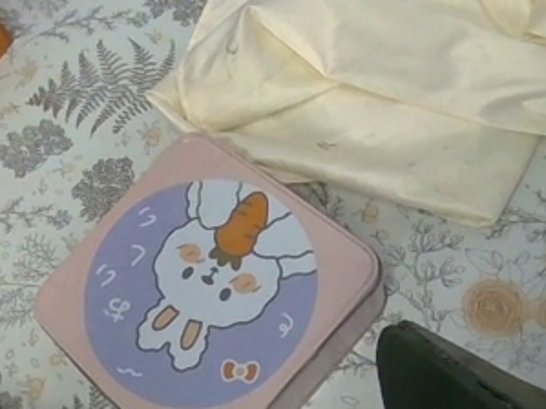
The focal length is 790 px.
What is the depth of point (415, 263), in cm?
54.8
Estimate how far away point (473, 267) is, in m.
0.533
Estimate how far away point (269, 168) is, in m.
0.593
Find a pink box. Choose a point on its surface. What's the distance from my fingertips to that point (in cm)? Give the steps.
Where the fingertips would meet: pixel (155, 336), depth ~ 14.9 cm
Pink box: pixel (207, 304), depth ~ 52.7 cm
Ahead = object depth - fingertip depth = 52.7 - 14.9 = 37.8 cm
Right of the fingertips ~ 3.3 cm
Down from the fingertips ~ 2.5 cm
Straight-line distance = sqrt(ahead**2 + right**2 + down**2) = sqrt(37.8**2 + 3.3**2 + 2.5**2) = 38.0 cm
